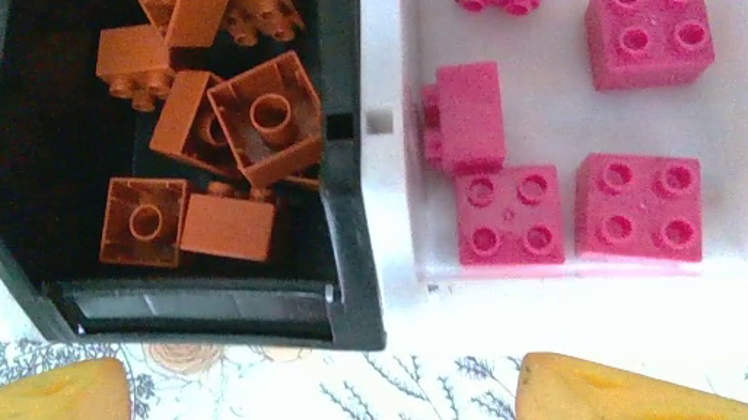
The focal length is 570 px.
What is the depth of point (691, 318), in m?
0.143
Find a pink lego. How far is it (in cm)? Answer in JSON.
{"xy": [648, 26], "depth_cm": 18.1}
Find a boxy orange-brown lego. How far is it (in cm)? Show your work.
Pixel: (269, 110)
Edges: (251, 69), (296, 172)
Size in pixels = sqrt((296 - 251)^2 + (172 - 69)^2) = 112 px
Real size ≈ 3.6 cm
Depth = focal length * real size / size in pixels = 570 * 3.6 / 112 = 18.3 cm
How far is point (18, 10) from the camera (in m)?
0.182
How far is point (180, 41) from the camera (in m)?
0.202
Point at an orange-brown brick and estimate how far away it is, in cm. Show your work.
Pixel: (145, 212)
Edges: (138, 263), (149, 180)
Size in pixels = sqrt((149 - 138)^2 + (263 - 180)^2) = 84 px
Real size ≈ 3.0 cm
Depth = focal length * real size / size in pixels = 570 * 3.0 / 84 = 20.4 cm
